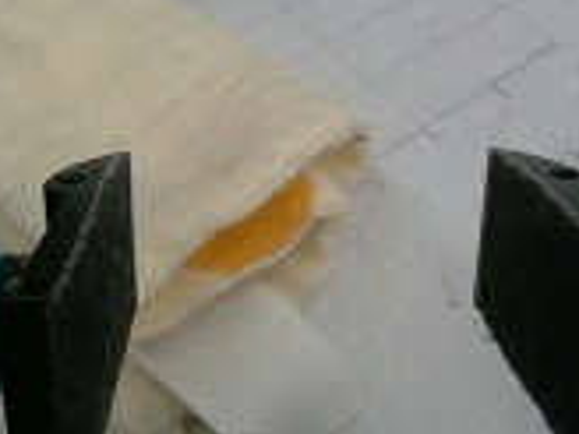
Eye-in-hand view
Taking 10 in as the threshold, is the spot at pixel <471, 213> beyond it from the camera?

no

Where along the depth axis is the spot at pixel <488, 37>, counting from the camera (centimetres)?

roughly 21 cm

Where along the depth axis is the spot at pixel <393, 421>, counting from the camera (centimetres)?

roughly 15 cm

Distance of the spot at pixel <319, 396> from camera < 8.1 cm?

no

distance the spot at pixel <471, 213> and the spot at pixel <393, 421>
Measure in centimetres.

roughly 5 cm

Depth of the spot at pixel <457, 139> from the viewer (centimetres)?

roughly 19 cm

